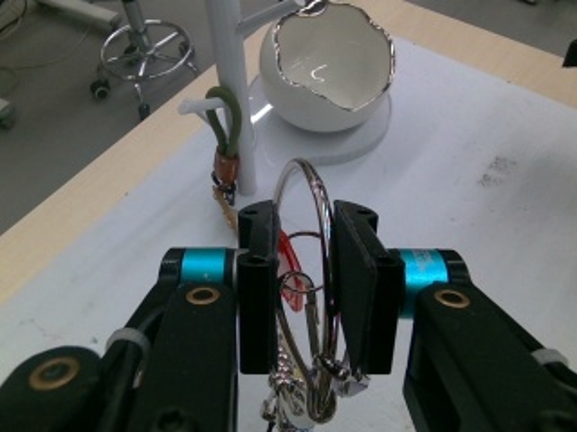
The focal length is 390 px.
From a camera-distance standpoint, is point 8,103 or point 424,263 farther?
point 8,103

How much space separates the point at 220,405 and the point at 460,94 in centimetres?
51.3

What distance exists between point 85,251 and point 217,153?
16.5 cm

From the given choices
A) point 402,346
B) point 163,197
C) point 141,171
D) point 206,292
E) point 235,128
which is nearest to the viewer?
point 206,292

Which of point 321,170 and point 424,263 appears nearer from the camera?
point 424,263

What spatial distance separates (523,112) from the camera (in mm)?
468

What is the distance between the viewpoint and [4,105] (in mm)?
1244

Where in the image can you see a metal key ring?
[309, 270]

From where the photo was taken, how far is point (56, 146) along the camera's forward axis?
4.090ft

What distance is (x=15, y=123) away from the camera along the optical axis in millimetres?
1296

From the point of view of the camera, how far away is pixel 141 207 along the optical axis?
0.388 metres

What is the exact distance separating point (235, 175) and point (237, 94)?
3.41 inches

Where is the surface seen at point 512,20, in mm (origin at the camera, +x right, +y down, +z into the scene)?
(901, -789, 1616)

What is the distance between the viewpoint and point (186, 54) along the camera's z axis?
51.79 inches

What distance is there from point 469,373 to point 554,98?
0.573 m

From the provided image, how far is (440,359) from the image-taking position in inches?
2.51

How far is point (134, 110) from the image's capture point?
4.379ft

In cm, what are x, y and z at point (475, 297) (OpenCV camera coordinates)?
(3.4, 1.5, 7.3)
